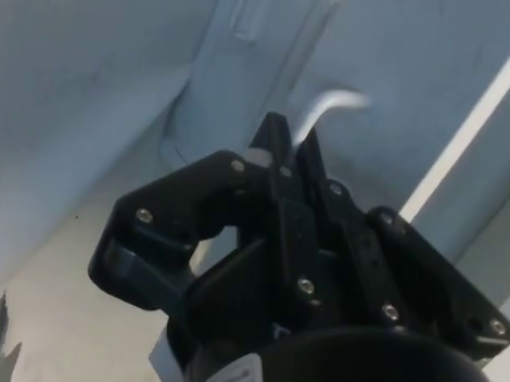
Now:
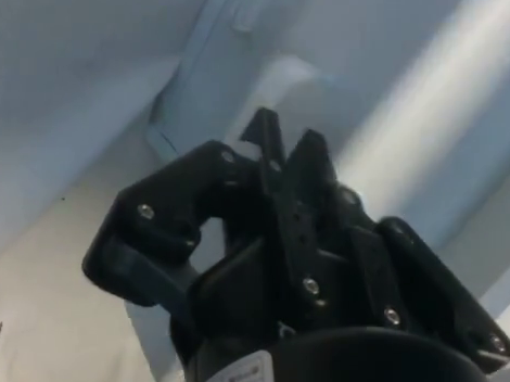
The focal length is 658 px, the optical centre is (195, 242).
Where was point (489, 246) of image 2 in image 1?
[504, 259]
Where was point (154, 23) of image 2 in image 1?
[159, 35]
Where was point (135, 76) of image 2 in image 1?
[142, 90]
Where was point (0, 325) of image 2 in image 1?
[19, 345]
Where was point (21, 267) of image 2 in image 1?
[37, 286]
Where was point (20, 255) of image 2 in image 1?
[35, 274]
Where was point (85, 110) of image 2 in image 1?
[91, 125]
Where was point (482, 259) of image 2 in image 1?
[496, 273]
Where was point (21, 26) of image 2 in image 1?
[17, 41]
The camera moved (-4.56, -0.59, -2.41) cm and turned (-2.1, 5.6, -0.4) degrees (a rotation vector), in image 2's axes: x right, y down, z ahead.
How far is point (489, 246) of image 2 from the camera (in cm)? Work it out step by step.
Same point in image 1: (504, 259)
Lens distortion: small
Corrected for the turn = (504, 259) rotated by (2.1, -5.6, 0.4) degrees = (429, 237)
Disparity in x = 429 − 489 = -60 px
Pixels from centre = 429 − 195 = 234 px
Depth = (focal length × move right − pixels from centre × move ahead) / disparity = (658 × (-4.56) − 234 × (-2.41)) / (-60) = (-3000.48 − (-563.94)) / (-60) = -2436.54 / (-60) = 40.6 cm
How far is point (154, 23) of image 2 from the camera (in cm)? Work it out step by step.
Same point in image 1: (159, 35)
Lens distortion: small
Corrected for the turn = (159, 35) rotated by (2.1, -5.6, 0.4) degrees = (95, 5)
Disparity in x = 95 − 154 = -59 px
Pixels from centre = 95 − 195 = -100 px
Depth = (focal length × move right − pixels from centre × move ahead) / disparity = (658 × (-4.56) − (-100) × (-2.41)) / (-59) = (-3000.48 − 241) / (-59) = -3241.48 / (-59) = 54.9 cm
